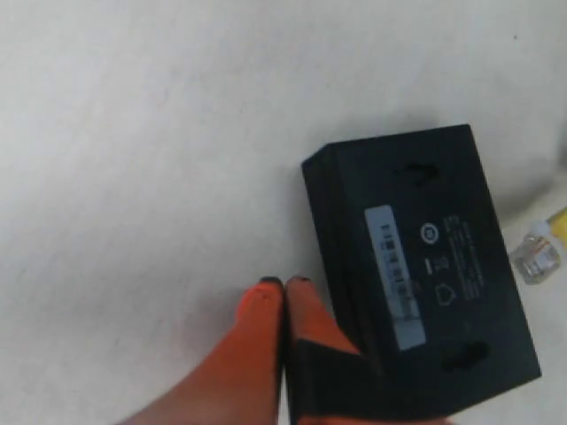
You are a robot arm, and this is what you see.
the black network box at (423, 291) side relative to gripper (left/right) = Right.
